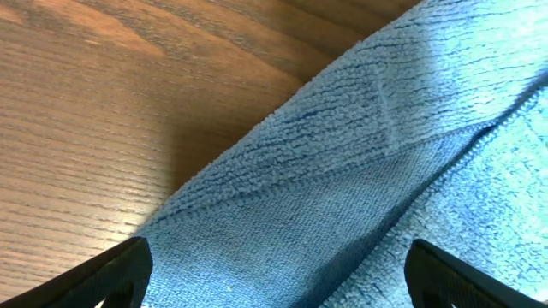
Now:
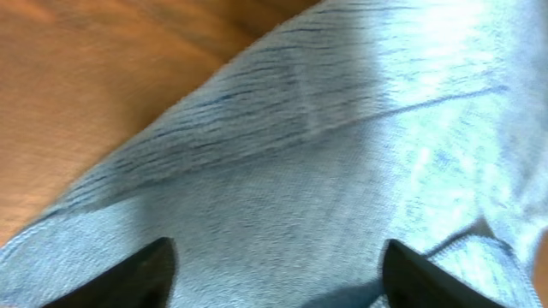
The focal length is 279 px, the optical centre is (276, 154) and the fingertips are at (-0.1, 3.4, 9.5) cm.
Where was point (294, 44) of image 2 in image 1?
[374, 60]
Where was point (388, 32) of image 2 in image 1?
[471, 41]
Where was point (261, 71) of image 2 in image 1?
[342, 88]
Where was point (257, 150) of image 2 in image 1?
[339, 164]
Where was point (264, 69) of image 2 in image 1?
[345, 86]
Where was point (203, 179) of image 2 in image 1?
[285, 192]
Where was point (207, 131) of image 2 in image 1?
[294, 146]
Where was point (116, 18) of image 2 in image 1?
[212, 48]
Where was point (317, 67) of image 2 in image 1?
[397, 81]
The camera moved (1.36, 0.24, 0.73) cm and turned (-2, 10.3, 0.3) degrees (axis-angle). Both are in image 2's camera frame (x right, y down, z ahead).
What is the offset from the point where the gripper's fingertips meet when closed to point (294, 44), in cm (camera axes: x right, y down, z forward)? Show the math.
Match in image 1: (374, 60)
Lens distortion: small
Corrected for the turn = (374, 60) rotated by (2, -10.3, -0.3) degrees = (321, 53)
Parallax in x = 321 − 294 = 27 px
Pixels from centre = 321 − 276 = 45 px
Depth = (focal length × move right − pixels from centre × move ahead) / parallax = (279 × 1.36 − 45 × 0.73) / 27 = (379.44 − 32.85) / 27 = 346.59 / 27 = 12.8 cm
Right of the camera = (x − centre x) × depth / focal length = (294 − 276) × 12.8 / 279 = 0.8 cm
Down from the camera = (y − centre y) × depth / focal length = (44 − 154) × 12.8 / 279 = -5.0 cm
Offset = (right, down, depth) − fingertips = (0.8, -5.0, 12.8) − (-0.1, 3.4, 9.5) = (0.9, -8.4, 3.3) cm
Is that point where the fingertips would close? no
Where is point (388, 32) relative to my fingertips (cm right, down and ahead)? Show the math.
Match in image 1: (471, 41)
Lens distortion: small
Corrected for the turn = (471, 41) rotated by (2, -10.3, -0.3) degrees = (406, 41)
Parallax in x = 406 − 388 = 18 px
Pixels from centre = 406 − 276 = 130 px
Depth = (focal length × move right − pixels from centre × move ahead) / parallax = (279 × 1.36 − 130 × 0.73) / 18 = (379.44 − 94.9) / 18 = 284.54 / 18 = 15.8 cm
Right of the camera = (x − centre x) × depth / focal length = (388 − 276) × 15.8 / 279 = 6.3 cm
Down from the camera = (y − centre y) × depth / focal length = (32 − 154) × 15.8 / 279 = -6.9 cm
Offset = (right, down, depth) − fingertips = (6.3, -6.9, 15.8) − (-0.1, 3.4, 9.5) = (6.4, -10.3, 6.3) cm
Is that point where the fingertips would close? no
